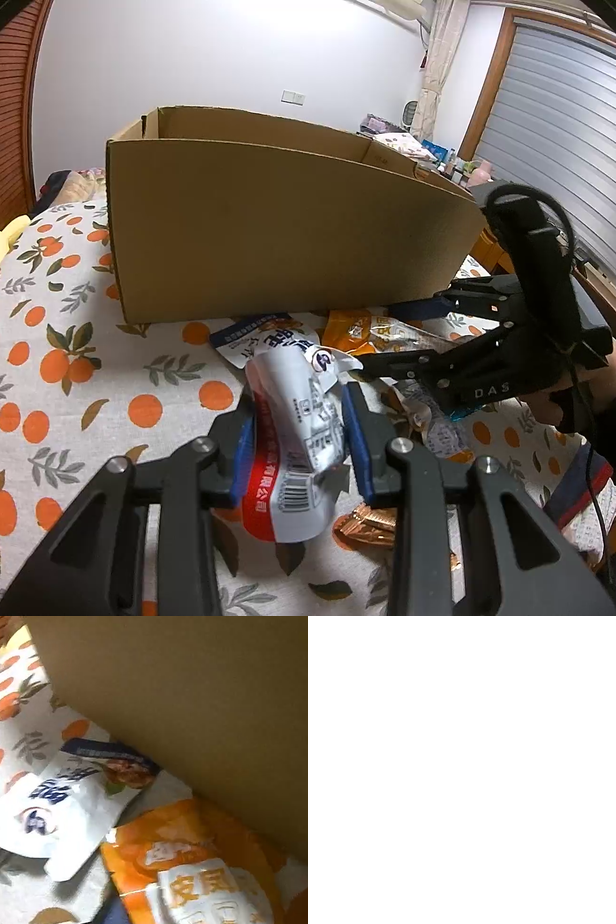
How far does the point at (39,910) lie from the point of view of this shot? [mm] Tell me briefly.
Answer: The depth at the point at (39,910) is 126 millimetres.
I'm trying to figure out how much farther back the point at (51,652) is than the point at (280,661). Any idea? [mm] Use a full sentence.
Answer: In this image, the point at (51,652) is behind the point at (280,661) by roughly 109 millimetres.
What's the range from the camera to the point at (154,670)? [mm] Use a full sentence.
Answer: The camera sees the point at (154,670) at a depth of 103 millimetres.
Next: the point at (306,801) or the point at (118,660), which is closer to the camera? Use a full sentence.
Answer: Between the point at (306,801) and the point at (118,660), the one more in the foreground is the point at (306,801).
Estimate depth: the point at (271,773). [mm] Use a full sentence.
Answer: From the viewpoint of this photo, the point at (271,773) is 92 millimetres away.
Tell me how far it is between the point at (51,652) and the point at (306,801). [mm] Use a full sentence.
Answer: From the point at (51,652) to the point at (306,801) it is 159 millimetres.
